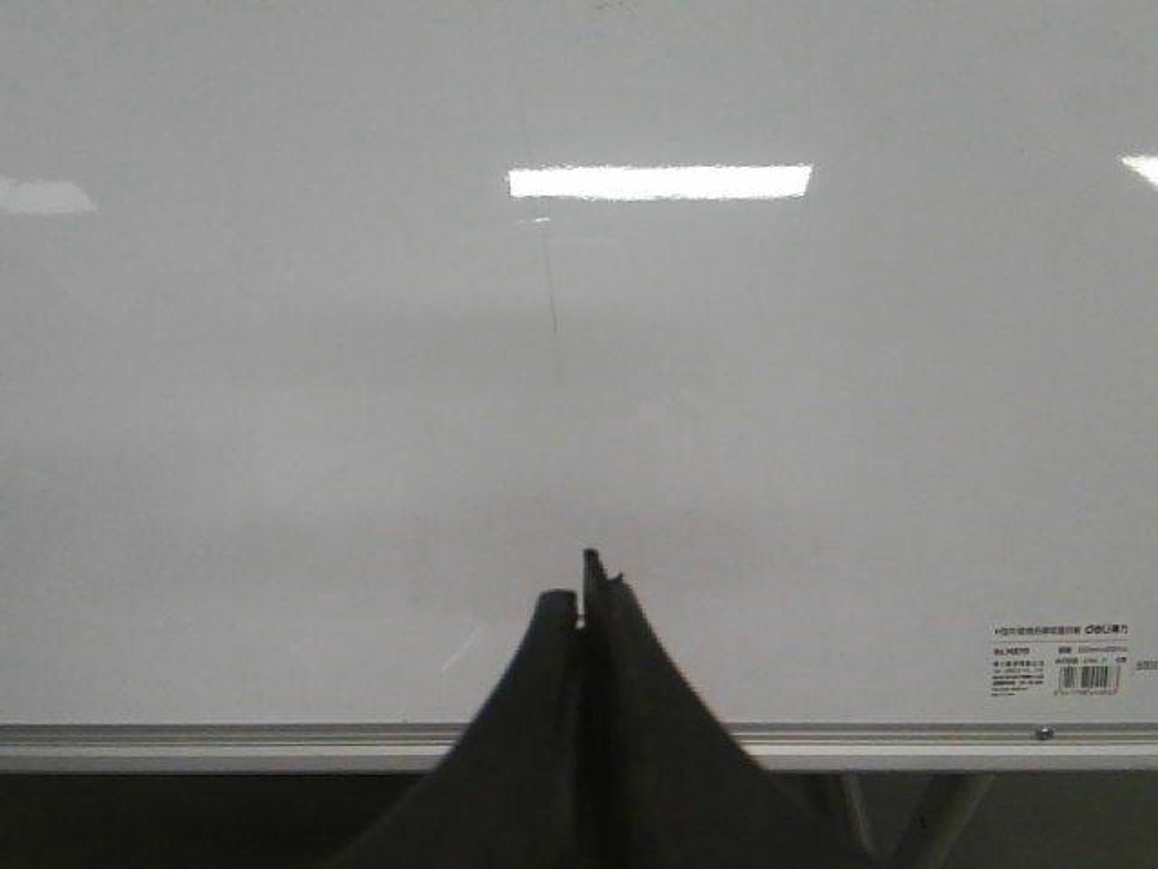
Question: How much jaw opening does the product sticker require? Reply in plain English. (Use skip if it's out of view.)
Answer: Measured across, the product sticker comes to 2.6 cm.

